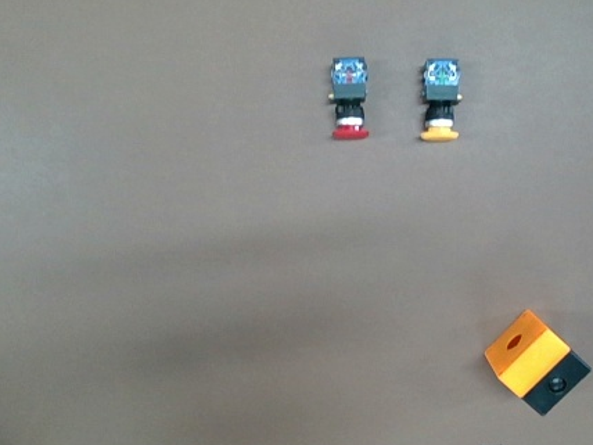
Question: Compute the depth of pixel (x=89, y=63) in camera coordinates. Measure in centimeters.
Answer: 61.1 cm

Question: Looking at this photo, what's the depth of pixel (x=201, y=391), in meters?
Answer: 0.642 m

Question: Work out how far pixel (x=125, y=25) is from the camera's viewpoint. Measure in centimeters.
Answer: 60.0 cm

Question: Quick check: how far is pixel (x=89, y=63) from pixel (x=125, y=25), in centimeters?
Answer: 5.6 cm

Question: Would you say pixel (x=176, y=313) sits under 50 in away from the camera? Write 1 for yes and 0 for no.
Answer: 1

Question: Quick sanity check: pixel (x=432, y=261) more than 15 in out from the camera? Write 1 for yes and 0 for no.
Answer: 1

